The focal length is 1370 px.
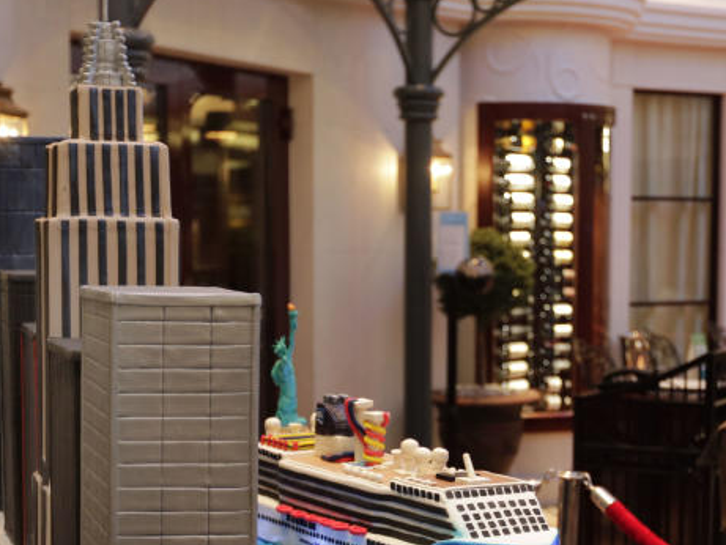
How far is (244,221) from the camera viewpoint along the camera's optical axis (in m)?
8.56

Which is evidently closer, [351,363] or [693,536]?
[693,536]

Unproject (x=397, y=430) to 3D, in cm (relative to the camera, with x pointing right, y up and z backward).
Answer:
(23, -106, -919)

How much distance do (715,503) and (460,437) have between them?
12.0ft

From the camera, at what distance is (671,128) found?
11595mm

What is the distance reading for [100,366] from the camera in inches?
62.5

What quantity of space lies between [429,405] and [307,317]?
3.19 feet

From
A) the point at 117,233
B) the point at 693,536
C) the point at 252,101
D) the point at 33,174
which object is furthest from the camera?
the point at 252,101

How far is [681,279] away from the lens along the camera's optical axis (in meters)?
11.7

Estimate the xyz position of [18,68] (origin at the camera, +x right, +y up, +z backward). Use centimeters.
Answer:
(-157, 93, -653)

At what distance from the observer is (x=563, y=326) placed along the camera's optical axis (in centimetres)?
1042

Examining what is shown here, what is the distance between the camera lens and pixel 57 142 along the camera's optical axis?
2.14 metres

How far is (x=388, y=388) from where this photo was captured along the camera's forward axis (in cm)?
964

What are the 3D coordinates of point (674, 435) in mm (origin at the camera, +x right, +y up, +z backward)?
(1349, -704, -5838)

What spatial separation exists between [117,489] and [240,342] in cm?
21

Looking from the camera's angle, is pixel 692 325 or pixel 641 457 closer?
pixel 641 457

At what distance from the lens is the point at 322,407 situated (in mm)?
2669

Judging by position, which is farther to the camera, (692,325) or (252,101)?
(692,325)

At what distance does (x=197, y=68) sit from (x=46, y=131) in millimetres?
1567

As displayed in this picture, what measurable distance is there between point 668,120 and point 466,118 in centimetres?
222

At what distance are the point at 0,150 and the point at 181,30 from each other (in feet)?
17.2

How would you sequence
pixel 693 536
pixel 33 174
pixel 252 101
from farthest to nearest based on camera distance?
pixel 252 101 → pixel 693 536 → pixel 33 174

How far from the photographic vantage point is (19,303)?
2.27 m
